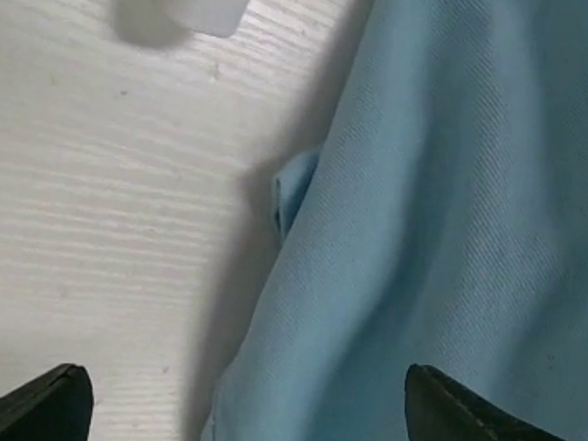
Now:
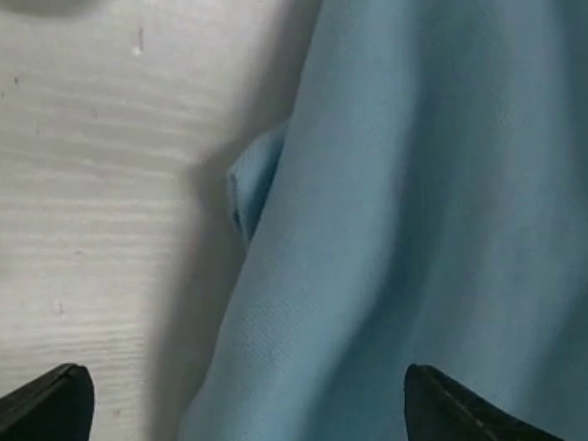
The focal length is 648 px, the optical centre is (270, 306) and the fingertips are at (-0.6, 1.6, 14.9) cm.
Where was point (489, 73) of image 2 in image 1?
[482, 115]
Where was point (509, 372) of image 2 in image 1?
[488, 354]
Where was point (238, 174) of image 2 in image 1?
[282, 179]
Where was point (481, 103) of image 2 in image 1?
[474, 137]
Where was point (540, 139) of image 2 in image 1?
[520, 167]
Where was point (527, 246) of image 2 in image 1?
[506, 248]
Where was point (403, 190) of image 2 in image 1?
[411, 203]
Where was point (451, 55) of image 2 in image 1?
[452, 100]
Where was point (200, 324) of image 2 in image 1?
[240, 304]
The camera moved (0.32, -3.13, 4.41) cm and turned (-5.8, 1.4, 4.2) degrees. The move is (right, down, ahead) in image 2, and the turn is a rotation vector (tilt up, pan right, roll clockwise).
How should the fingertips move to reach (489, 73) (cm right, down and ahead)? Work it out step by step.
Same point in image 1: (482, 115)
Lens distortion: small
Corrected for the turn = (482, 115) rotated by (5.8, -1.4, -4.2) degrees = (455, 28)
Shift in y = 28 − 73 = -45 px
Pixels from centre = 28 − 306 = -278 px
Depth = (focal length × move down − pixels from centre × move ahead) ÷ shift = (648 × (-3.13) − (-278) × 4.41) ÷ (-45) = (-2028.24 − (-1225.98)) ÷ (-45) = -802.26 ÷ (-45) = 17.8 cm
Right of the camera = (x − centre x) × depth ÷ focal length = (489 − 270) × 17.8 ÷ 648 = 6.0 cm
Down from the camera = (y − centre y) × depth ÷ focal length = (73 − 306) × 17.8 ÷ 648 = -6.4 cm
From the fingertips = (right, down, depth) − fingertips = (6.0, -6.4, 17.8) − (-0.6, 1.6, 14.9) = (6.6, -8.0, 2.9) cm
Between the fingers? no
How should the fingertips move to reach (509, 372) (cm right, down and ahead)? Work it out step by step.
Same point in image 1: (488, 354)
Lens distortion: small
Corrected for the turn = (488, 354) rotated by (5.8, -1.4, -4.2) degrees = (471, 273)
Shift in y = 273 − 372 = -99 px
Pixels from centre = 273 − 306 = -33 px
Depth = (focal length × move down − pixels from centre × move ahead) ÷ shift = (648 × (-3.13) − (-33) × 4.41) ÷ (-99) = (-2028.24 − (-145.53)) ÷ (-99) = -1882.71 ÷ (-99) = 19.0 cm
Right of the camera = (x − centre x) × depth ÷ focal length = (509 − 270) × 19.0 ÷ 648 = 7.0 cm
Down from the camera = (y − centre y) × depth ÷ focal length = (372 − 306) × 19.0 ÷ 648 = 1.9 cm
From the fingertips = (right, down, depth) − fingertips = (7.0, 1.9, 19.0) − (-0.6, 1.6, 14.9) = (7.6, 0.3, 4.1) cm
Between the fingers? no
